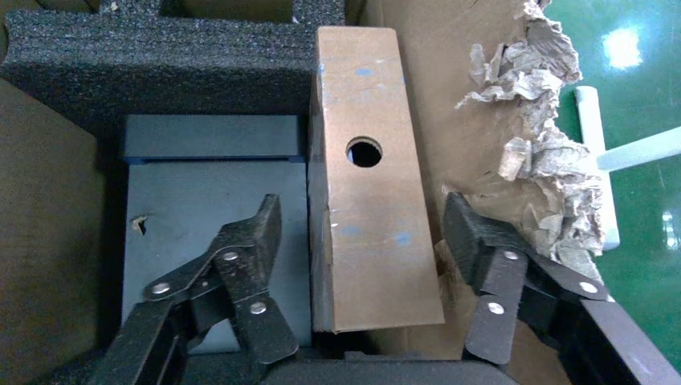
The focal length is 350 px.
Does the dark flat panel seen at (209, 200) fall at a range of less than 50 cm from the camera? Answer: Yes
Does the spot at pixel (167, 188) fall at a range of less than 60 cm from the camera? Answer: Yes
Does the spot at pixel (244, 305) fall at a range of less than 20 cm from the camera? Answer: Yes
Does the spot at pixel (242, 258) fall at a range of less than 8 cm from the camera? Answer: No
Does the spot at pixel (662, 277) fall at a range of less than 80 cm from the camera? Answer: No
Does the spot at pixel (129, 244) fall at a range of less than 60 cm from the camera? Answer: Yes
